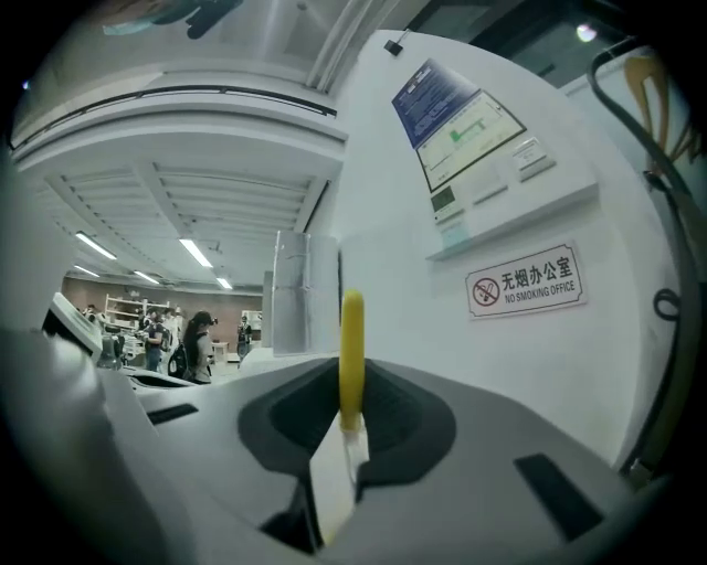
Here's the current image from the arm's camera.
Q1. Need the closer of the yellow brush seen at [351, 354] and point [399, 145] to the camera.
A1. the yellow brush seen at [351, 354]

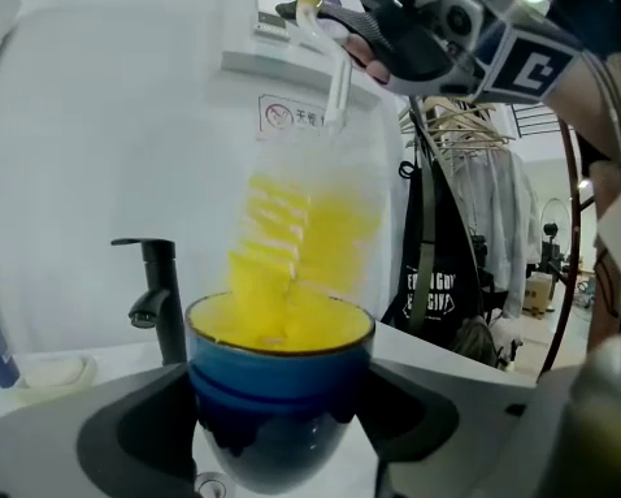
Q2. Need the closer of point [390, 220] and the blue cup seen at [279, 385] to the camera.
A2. the blue cup seen at [279, 385]

